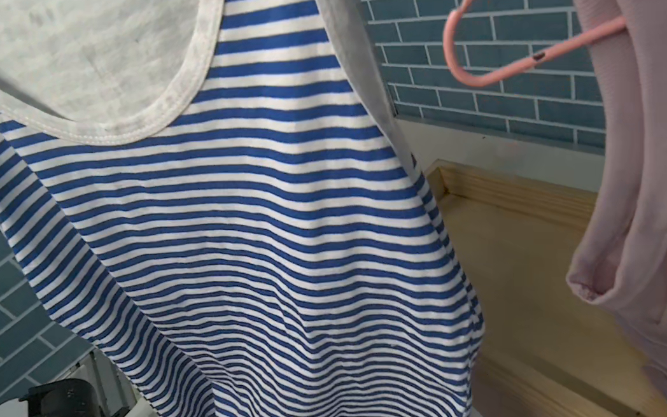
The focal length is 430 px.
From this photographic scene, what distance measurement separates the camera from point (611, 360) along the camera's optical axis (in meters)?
0.394

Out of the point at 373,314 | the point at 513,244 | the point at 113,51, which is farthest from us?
the point at 513,244

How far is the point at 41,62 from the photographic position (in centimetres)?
22.9

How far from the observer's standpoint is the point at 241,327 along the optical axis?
0.310 metres

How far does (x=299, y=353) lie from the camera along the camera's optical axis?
0.279 metres

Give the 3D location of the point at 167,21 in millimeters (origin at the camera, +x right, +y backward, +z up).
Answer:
(-75, -207, 76)

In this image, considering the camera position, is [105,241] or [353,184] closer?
[353,184]

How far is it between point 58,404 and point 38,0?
1.361ft

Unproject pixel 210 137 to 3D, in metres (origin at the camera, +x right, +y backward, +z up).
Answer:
(-0.062, -0.226, 0.032)

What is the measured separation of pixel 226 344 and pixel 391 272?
0.547 ft

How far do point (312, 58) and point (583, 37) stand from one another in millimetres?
107

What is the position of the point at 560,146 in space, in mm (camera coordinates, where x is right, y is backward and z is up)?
(356, -693, 86)

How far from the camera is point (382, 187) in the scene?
0.674 ft

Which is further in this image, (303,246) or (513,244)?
(513,244)

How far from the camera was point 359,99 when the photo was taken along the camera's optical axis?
18.7 cm

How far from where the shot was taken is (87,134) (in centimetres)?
24.3

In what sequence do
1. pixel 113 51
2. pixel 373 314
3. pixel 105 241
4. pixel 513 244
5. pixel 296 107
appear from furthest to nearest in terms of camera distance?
pixel 513 244, pixel 105 241, pixel 373 314, pixel 113 51, pixel 296 107

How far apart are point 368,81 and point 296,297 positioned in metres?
0.126

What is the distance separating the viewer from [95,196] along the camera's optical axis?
0.891ft

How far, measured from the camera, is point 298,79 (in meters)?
0.192

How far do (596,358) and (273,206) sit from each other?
0.361 m

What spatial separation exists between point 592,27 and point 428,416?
0.225 m

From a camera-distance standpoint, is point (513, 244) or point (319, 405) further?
point (513, 244)
